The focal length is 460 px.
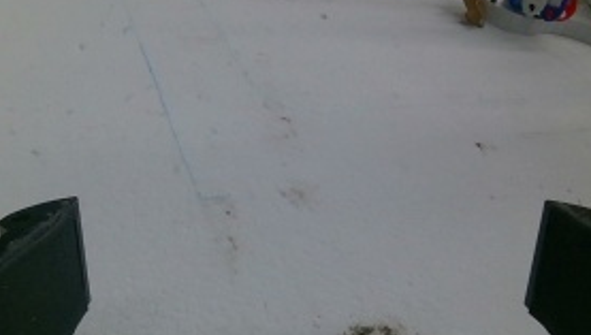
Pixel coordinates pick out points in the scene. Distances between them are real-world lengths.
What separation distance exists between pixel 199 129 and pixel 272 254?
0.080 m

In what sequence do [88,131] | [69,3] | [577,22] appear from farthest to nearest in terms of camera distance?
[577,22], [69,3], [88,131]

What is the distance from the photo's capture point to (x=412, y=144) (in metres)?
0.261

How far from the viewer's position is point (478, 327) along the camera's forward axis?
0.181m

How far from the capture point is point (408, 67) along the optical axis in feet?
1.085

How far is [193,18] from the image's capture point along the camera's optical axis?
0.310 metres

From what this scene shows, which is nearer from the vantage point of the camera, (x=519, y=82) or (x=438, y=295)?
(x=438, y=295)

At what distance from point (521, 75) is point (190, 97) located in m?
0.257

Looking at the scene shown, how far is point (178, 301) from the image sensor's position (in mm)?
156

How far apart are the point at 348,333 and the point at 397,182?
0.093 metres

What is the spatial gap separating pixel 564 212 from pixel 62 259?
89mm

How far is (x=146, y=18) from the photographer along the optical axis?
11.62 inches

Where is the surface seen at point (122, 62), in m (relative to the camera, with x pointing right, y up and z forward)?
(-0.096, 0.058, 0.252)

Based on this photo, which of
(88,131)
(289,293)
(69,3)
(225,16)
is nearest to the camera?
(289,293)

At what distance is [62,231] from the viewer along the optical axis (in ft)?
0.257

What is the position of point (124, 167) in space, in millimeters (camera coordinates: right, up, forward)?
(-74, 0, 196)

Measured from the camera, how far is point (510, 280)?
20.3 cm

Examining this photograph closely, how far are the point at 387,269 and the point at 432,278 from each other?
19 mm

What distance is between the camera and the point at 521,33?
429 millimetres

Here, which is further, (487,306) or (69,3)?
(69,3)

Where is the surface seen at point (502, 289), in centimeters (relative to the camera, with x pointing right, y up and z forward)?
(8.7, -5.1, 19.9)

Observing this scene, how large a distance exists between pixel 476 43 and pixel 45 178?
341 mm

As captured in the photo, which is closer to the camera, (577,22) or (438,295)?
(438,295)
